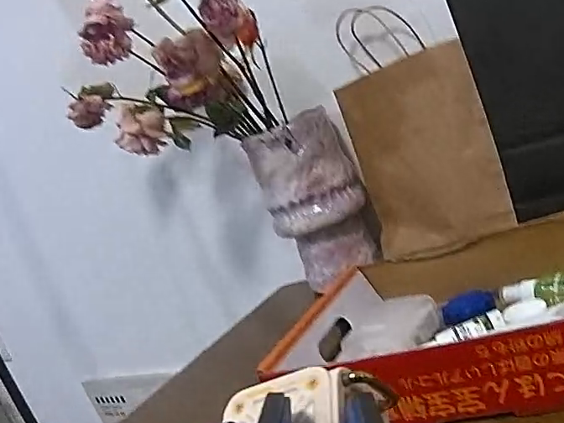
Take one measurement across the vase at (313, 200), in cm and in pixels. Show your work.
True span: about 13.0 cm
Edges: (272, 219), (360, 179)
Span in pixels = sqrt((360 - 272)^2 + (219 - 179)^2) = 97 px
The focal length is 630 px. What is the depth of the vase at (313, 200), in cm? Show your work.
Distance = focal length * true span / span in pixels = 630 * 13.0 / 97 = 84.4 cm
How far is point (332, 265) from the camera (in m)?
0.856
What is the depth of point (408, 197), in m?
0.805
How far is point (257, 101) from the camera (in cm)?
85.9
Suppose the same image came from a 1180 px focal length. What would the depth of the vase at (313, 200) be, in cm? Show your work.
Distance = focal length * true span / span in pixels = 1180 * 13.0 / 97 = 158.1 cm
